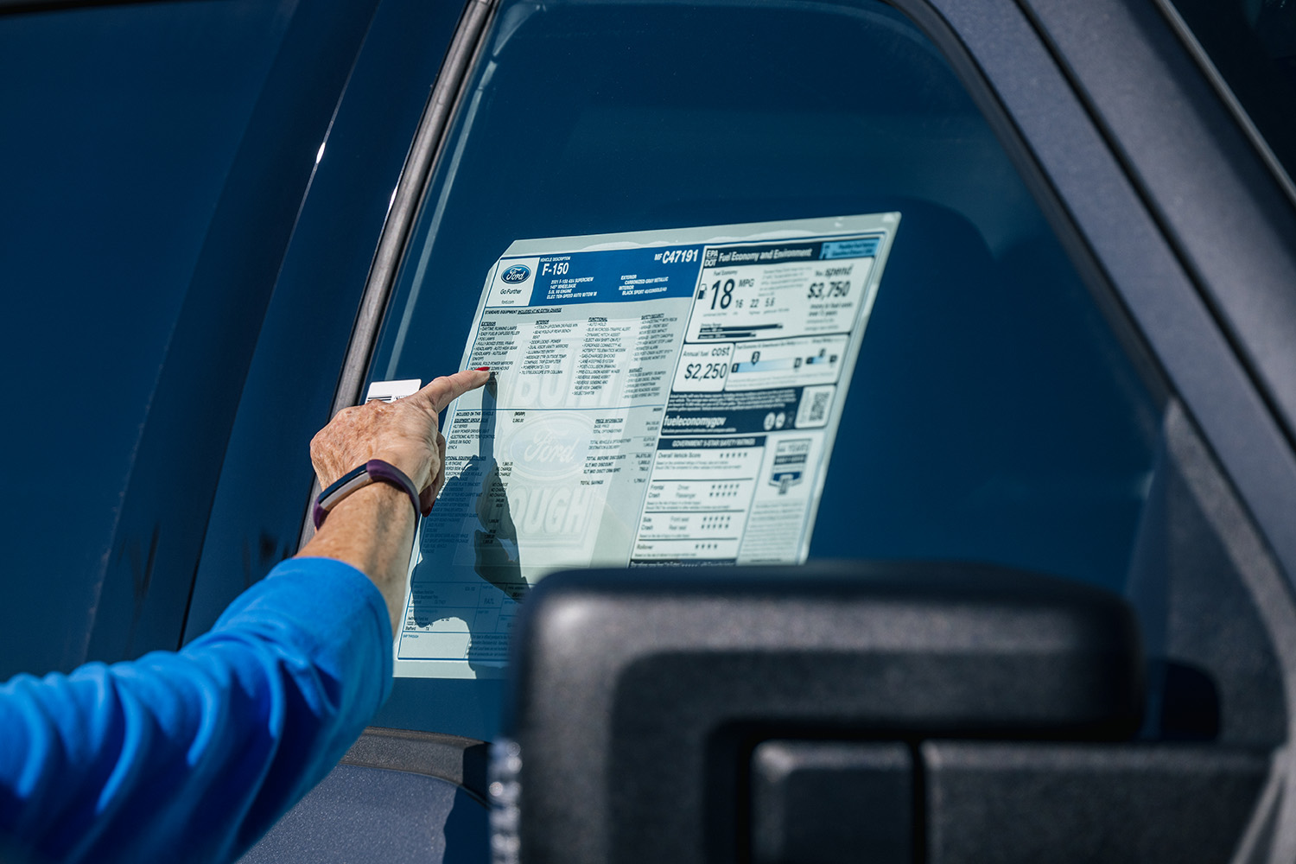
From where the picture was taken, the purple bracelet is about 94.6 cm away.
